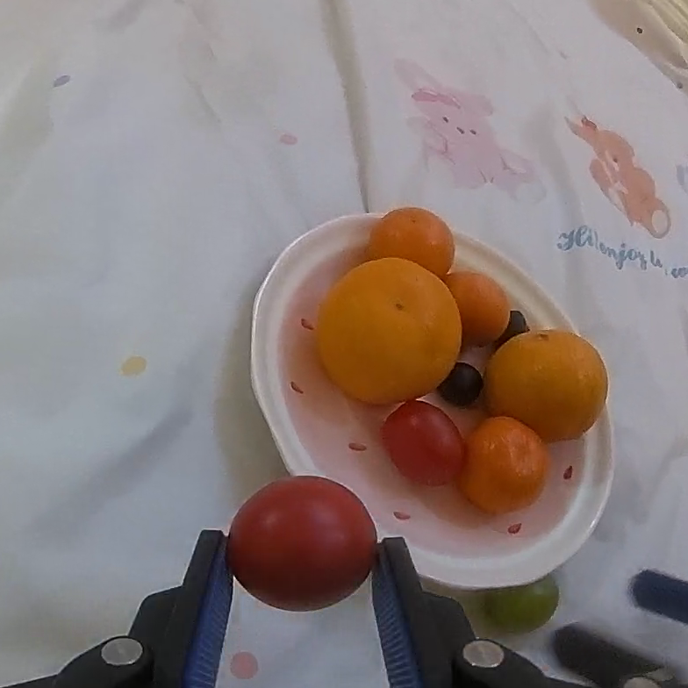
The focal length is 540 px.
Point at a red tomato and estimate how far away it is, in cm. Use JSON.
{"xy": [304, 533], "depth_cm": 10.8}
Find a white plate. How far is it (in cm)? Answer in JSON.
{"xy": [328, 434], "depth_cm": 23.4}
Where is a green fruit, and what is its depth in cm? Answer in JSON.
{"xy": [518, 609], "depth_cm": 20.6}
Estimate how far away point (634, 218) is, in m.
0.366
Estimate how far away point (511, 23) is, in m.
0.467
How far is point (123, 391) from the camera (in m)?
0.204
